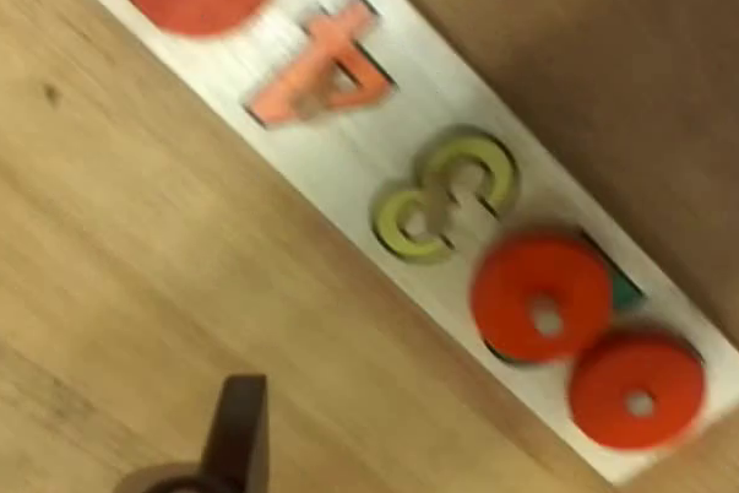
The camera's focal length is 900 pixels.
* **the orange disc at [635, 391] width (real):** 36 mm.
